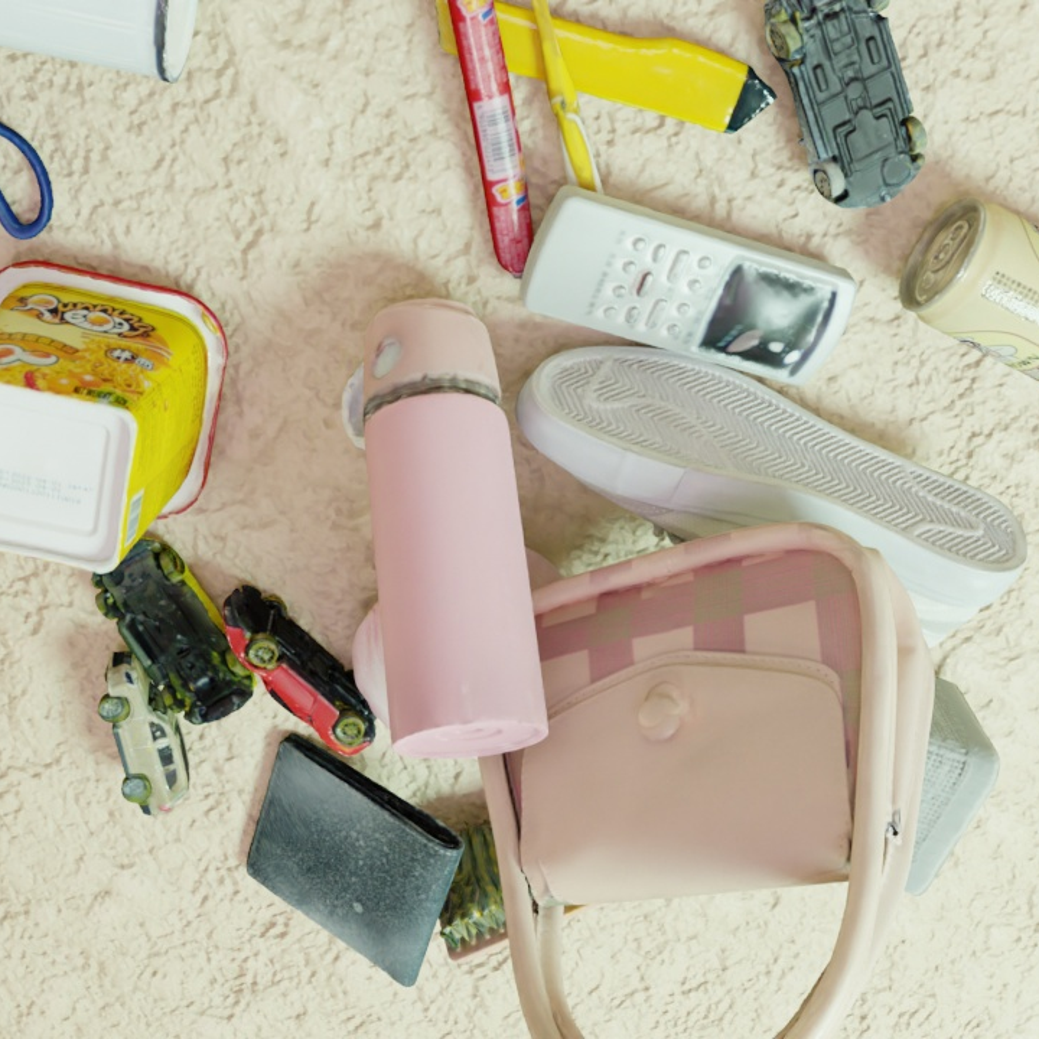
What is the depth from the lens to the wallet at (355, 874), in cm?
71.7
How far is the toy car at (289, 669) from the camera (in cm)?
68.1
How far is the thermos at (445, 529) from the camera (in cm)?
58.1
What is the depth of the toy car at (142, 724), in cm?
70.1
